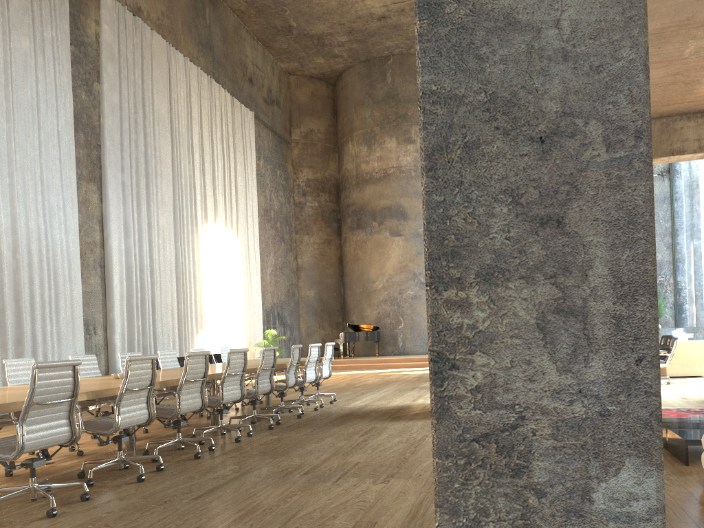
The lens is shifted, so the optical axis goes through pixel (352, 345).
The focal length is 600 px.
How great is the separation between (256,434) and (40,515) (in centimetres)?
321

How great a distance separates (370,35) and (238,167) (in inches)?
278

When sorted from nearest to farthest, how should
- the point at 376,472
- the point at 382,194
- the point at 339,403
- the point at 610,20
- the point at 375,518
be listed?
the point at 610,20 → the point at 375,518 → the point at 376,472 → the point at 339,403 → the point at 382,194

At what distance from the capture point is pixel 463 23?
4.07 feet

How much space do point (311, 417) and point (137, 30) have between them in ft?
35.4

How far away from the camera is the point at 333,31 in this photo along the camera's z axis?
20.7 metres

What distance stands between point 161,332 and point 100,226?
2905mm

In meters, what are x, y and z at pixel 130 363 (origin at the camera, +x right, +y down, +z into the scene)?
(-1.78, 0.14, 4.86)

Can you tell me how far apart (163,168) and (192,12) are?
5.34m

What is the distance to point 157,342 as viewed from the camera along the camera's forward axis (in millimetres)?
14090

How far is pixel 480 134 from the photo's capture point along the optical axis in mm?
1237

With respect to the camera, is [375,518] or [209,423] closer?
[375,518]

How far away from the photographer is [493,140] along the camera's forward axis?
1.23 m

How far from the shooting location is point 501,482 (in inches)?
49.0

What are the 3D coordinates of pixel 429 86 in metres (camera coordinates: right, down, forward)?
(0.16, -0.54, 1.26)

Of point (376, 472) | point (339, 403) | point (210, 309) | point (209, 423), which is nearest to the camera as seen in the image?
point (376, 472)

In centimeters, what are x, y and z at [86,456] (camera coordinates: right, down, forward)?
(-271, 113, 616)

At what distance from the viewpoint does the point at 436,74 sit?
1258 mm

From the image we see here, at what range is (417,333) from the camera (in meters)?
22.7

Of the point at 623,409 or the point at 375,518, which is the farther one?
the point at 375,518

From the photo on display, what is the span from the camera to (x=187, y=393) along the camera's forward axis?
5885 mm

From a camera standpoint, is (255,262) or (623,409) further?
(255,262)

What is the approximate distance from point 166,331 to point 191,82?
690 centimetres
